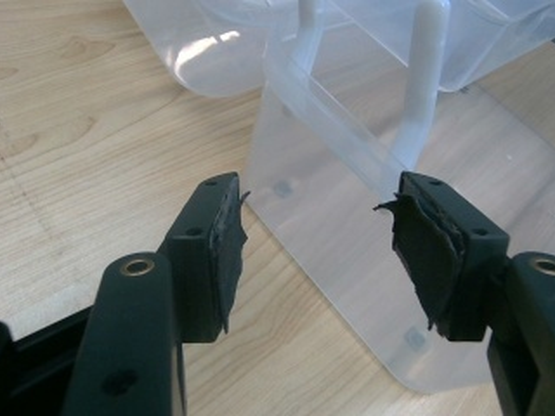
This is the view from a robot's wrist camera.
Q1. Say which is more distant from the camera: pixel <394, 42> or pixel <66, 335>.
A1. pixel <394, 42>

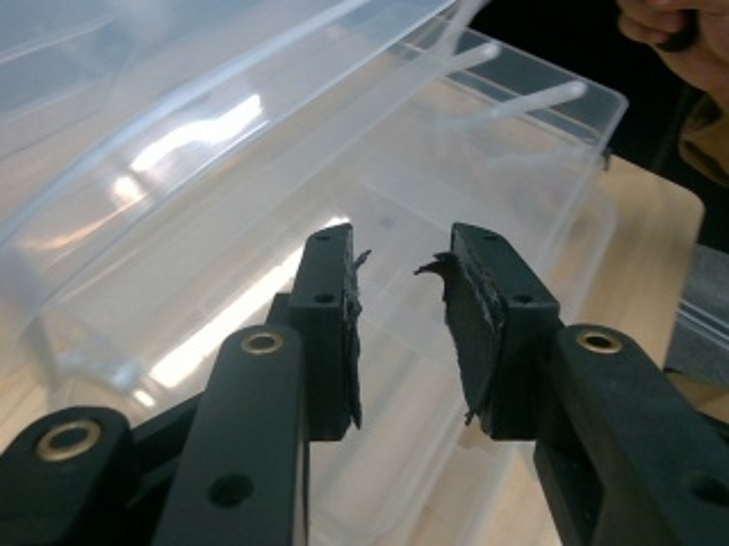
Q2. Say which is more distant from the camera: pixel <206, 406> or pixel <174, 221>.
A2. pixel <174, 221>

